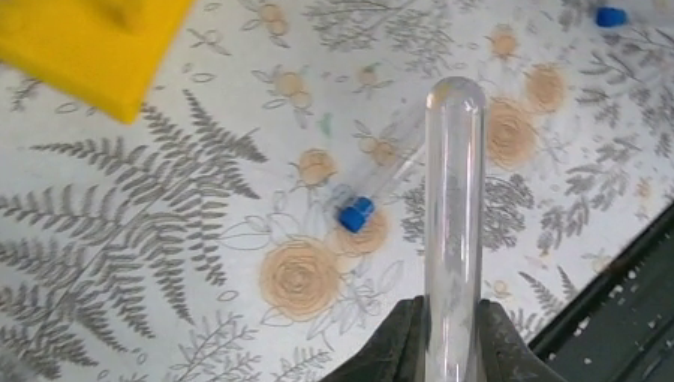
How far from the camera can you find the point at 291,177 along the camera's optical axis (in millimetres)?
336

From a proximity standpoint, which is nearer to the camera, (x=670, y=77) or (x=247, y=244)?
(x=247, y=244)

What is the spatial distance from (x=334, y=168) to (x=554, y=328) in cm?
16.4

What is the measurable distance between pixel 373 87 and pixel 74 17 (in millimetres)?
141

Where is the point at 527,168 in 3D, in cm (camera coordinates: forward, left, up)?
(37.5, -11.5, 1.4)

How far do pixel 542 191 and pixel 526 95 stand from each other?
59 millimetres

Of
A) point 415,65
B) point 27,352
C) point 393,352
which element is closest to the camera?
point 393,352

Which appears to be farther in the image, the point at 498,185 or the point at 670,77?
the point at 670,77

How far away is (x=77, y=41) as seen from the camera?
30.2 centimetres

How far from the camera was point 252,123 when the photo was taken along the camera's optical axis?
33.4cm

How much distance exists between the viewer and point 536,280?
1.211 feet

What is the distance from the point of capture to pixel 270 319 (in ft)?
1.07

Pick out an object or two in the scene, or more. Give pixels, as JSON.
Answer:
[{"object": "clear tube", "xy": [453, 196]}]

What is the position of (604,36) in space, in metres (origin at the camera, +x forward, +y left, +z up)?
(0.402, -0.174, 0.101)

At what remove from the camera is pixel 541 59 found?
1.267 ft

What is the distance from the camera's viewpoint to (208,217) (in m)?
0.32

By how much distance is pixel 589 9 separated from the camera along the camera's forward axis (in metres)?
0.40

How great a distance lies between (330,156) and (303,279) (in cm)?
6.5
